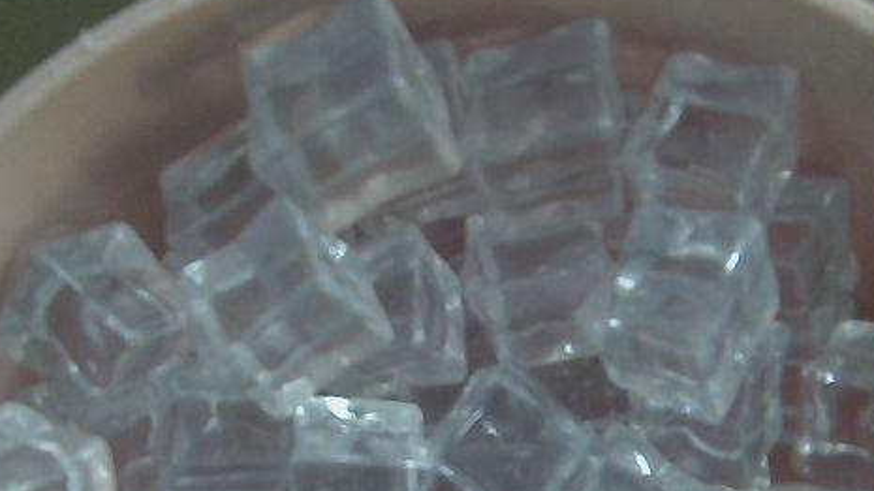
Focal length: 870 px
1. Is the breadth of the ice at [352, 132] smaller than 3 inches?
yep
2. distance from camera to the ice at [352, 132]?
4.8 inches
